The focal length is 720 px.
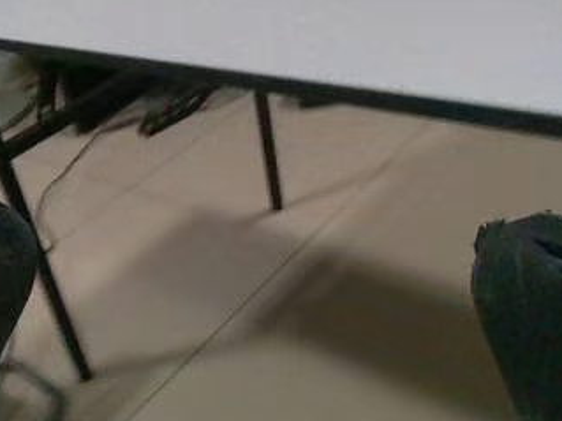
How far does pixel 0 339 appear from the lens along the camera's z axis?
0.09m

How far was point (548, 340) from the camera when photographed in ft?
0.28

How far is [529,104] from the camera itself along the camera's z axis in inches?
16.78

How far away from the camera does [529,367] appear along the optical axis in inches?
3.57

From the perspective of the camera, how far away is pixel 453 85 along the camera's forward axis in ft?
1.52

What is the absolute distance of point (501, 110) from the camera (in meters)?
0.43

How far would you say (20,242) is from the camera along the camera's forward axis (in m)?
0.09

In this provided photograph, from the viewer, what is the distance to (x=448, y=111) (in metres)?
0.46
